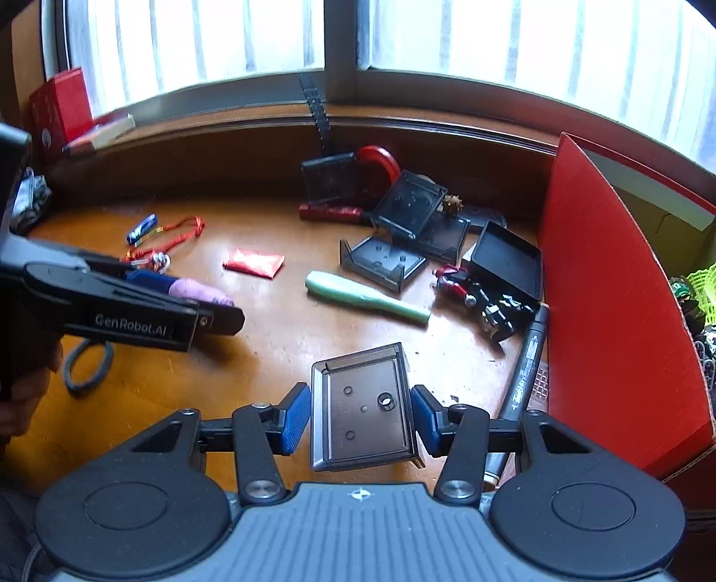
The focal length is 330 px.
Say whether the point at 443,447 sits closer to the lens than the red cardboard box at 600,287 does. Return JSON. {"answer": true}
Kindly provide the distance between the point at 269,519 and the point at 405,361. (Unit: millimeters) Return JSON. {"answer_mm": 112}
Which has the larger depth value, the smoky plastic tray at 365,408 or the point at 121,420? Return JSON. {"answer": "point at 121,420"}
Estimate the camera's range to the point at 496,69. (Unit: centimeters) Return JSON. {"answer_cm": 42.1}
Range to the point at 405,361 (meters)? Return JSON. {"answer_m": 0.153}
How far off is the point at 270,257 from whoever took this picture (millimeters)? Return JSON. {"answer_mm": 292}
